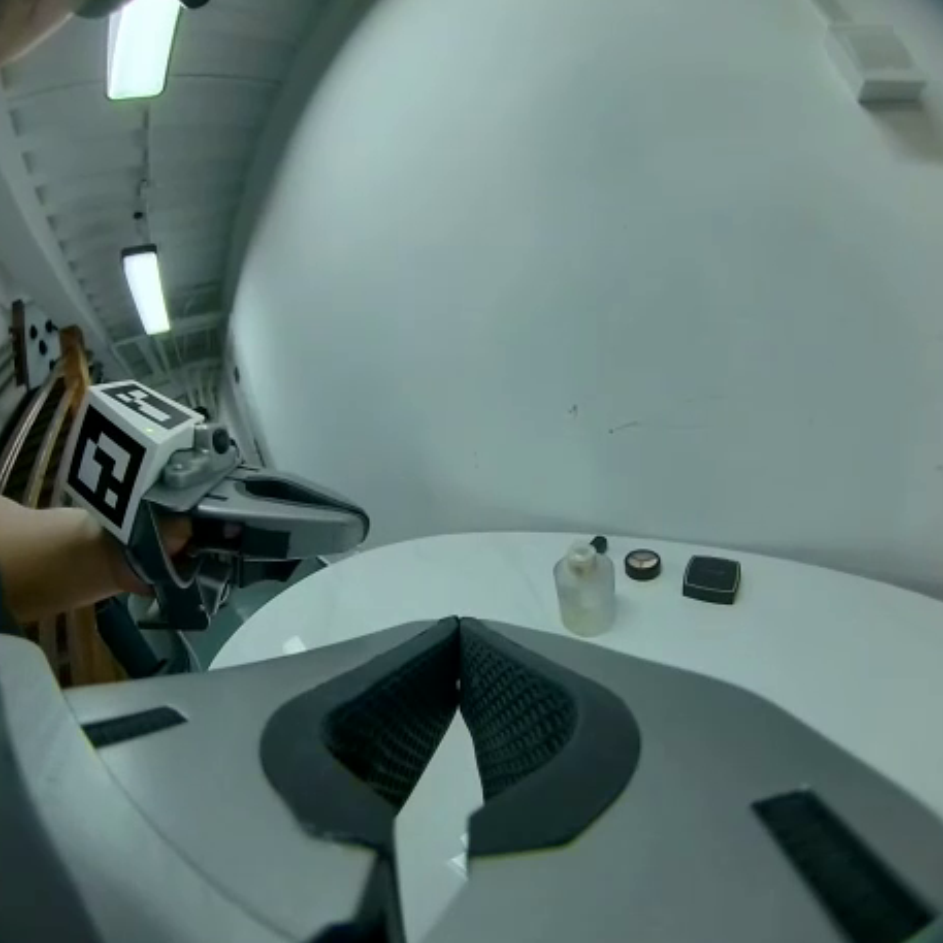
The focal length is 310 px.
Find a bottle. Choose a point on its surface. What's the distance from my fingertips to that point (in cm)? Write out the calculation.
Where the fingertips would meet: at (445, 621), depth ≈ 10.7 cm
Bottle: at (587, 591), depth ≈ 31.0 cm
Forward = object depth - fingertip depth = 31.0 - 10.7 = 20.3 cm
Right of the fingertips ≈ 13.7 cm
Down from the fingertips ≈ 7.1 cm
Straight-line distance = √(forward² + right² + down²) = √(20.3² + 13.7² + 7.1²) = 25.5 cm
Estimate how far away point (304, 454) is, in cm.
157.9
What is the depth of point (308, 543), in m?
0.175
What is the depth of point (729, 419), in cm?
31.8
